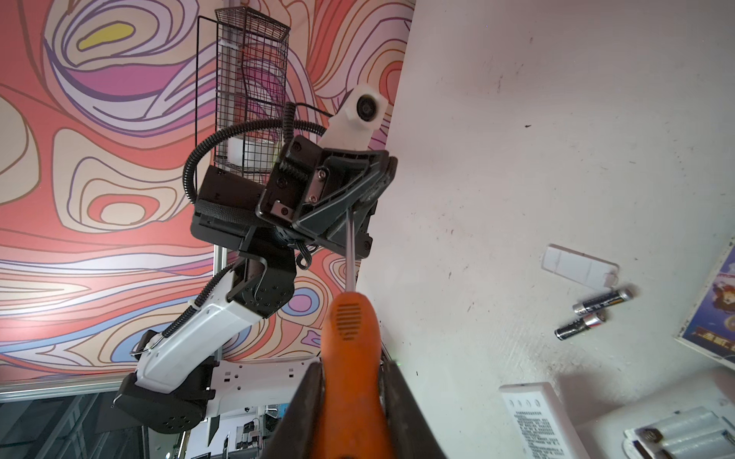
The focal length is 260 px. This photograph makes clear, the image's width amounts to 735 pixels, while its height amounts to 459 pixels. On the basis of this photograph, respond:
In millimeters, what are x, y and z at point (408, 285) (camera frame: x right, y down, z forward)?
(109, 104, 508)

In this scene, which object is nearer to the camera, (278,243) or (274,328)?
(278,243)

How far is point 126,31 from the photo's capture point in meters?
0.484

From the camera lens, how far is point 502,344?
1.031ft

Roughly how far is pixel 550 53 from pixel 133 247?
83.2 centimetres

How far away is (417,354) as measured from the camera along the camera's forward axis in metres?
0.466

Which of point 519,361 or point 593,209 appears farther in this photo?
point 519,361

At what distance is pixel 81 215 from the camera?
0.553 m

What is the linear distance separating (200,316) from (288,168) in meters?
0.215

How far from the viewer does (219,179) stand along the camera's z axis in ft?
0.806

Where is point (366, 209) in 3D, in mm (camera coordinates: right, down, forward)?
(9, -13, 174)

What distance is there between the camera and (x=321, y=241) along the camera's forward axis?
208mm

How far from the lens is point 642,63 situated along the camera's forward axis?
21.6 cm

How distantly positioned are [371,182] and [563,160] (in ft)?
0.782

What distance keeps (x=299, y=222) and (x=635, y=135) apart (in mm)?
288

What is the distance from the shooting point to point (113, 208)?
56.7 cm

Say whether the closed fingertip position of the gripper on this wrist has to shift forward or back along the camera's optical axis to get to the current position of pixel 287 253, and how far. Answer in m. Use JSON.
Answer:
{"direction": "forward", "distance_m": 0.205}

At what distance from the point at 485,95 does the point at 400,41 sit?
37.9cm

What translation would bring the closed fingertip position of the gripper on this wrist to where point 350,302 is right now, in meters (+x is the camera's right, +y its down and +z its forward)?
(0.000, -0.023, 0.010)

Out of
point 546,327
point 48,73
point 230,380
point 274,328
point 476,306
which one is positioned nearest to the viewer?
point 546,327

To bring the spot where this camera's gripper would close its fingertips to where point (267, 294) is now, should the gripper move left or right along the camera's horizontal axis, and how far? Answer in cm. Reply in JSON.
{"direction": "left", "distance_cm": 9.7}

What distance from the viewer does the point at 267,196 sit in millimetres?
200

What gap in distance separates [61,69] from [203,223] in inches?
20.88

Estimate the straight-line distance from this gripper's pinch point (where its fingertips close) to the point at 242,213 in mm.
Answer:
197

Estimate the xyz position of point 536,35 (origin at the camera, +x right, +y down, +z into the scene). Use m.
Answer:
(0.217, -0.215, 0.305)

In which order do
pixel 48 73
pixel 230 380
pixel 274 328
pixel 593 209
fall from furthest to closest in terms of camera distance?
pixel 274 328
pixel 48 73
pixel 230 380
pixel 593 209

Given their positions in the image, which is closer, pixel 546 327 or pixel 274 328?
pixel 546 327
